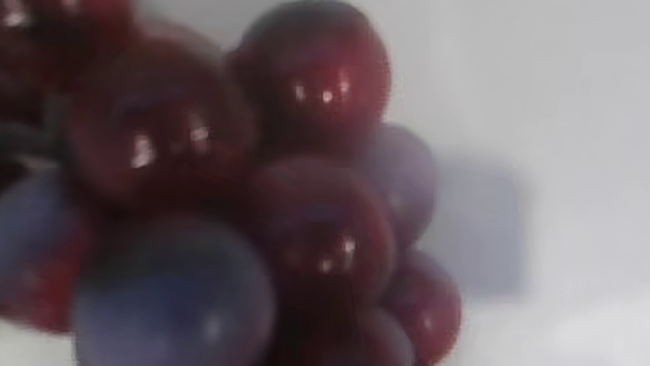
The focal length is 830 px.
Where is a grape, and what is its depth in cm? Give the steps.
Pixel: (173, 307)
Opposite edges: (73, 310), (275, 310)
Size in pixels = 275 − 73 = 202 px
Actual size ≈ 1.9 cm
Distance from the camera = focal length × actual size / size in pixels = 830 × 1.9 / 202 = 7.8 cm
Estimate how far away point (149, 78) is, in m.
0.080
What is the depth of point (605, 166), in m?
0.131
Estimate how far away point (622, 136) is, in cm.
13.0
